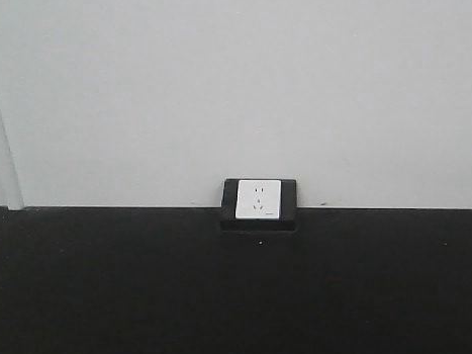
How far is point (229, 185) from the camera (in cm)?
101.9
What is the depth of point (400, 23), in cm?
89.6
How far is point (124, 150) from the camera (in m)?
1.00
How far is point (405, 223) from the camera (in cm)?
100.1
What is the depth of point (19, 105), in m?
0.96
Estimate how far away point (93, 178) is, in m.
1.03
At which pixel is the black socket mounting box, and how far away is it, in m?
(247, 204), 0.970 m
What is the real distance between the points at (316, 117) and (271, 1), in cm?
23.2
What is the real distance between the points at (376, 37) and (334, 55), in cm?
8.3
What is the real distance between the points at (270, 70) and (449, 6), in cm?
34.2
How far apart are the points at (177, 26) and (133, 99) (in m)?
0.17
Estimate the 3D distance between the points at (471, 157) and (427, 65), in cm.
21.5
